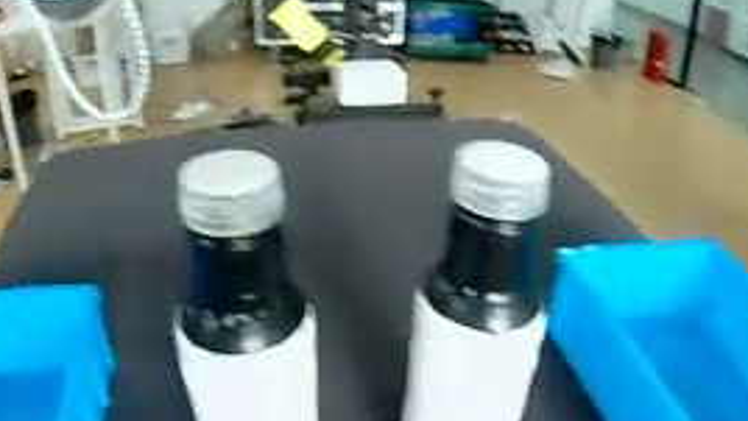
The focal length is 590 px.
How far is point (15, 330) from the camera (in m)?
0.37
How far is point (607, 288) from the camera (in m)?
0.44
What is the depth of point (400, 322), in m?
0.46
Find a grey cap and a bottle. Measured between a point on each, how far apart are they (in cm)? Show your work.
Grey cap: at (230, 190), depth ~ 20.9 cm
Bottle: at (249, 361), depth ~ 23.9 cm
Offset in the image plane ~ 6.5 cm
Depth offset = 23.9 - 20.9 = 3.0 cm
Total distance = sqrt(offset in the image plane**2 + depth offset**2) = sqrt(6.5**2 + 3.0**2) = 7.2 cm
